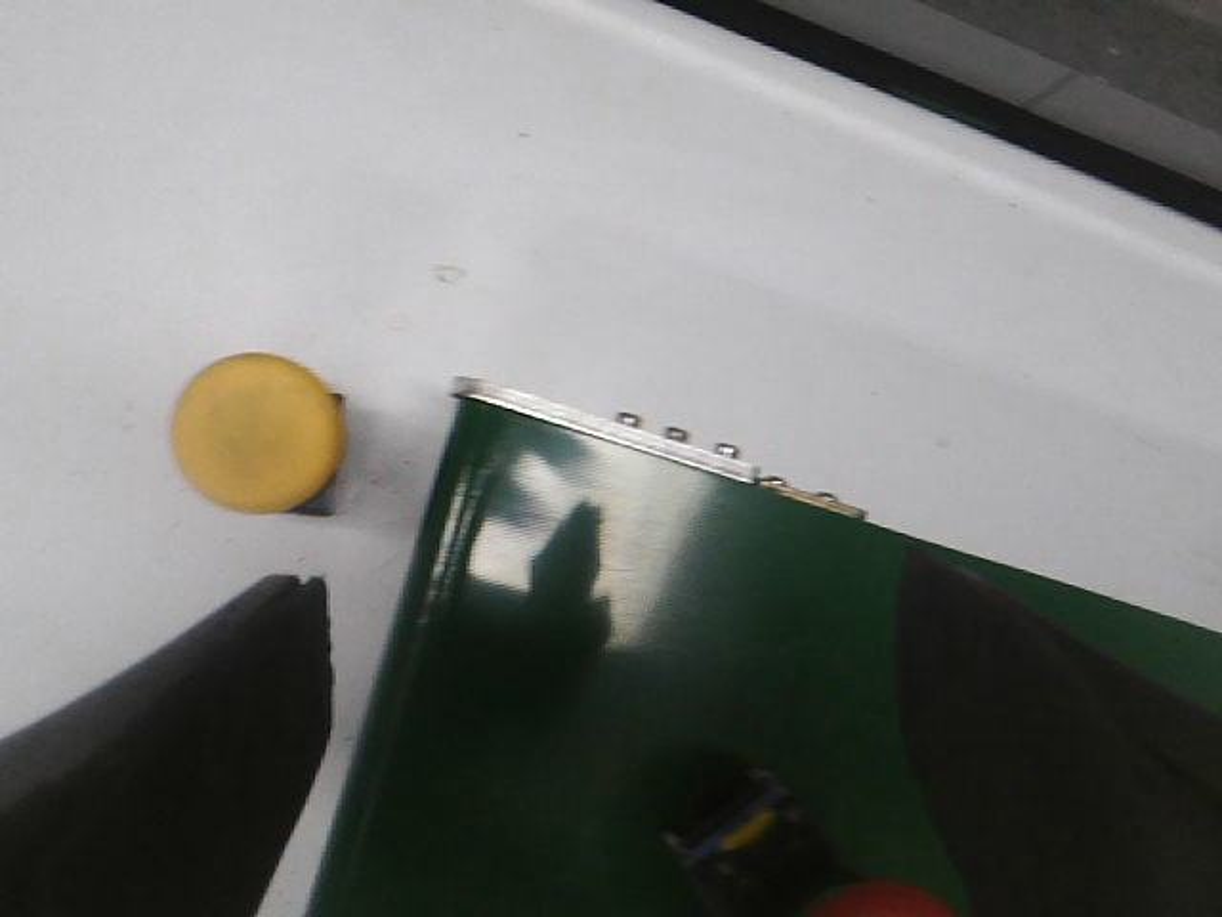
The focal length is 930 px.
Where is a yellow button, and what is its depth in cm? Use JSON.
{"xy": [256, 419], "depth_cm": 21.9}
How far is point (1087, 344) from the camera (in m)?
0.349
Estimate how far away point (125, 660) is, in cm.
27.3
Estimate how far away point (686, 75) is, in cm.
32.9
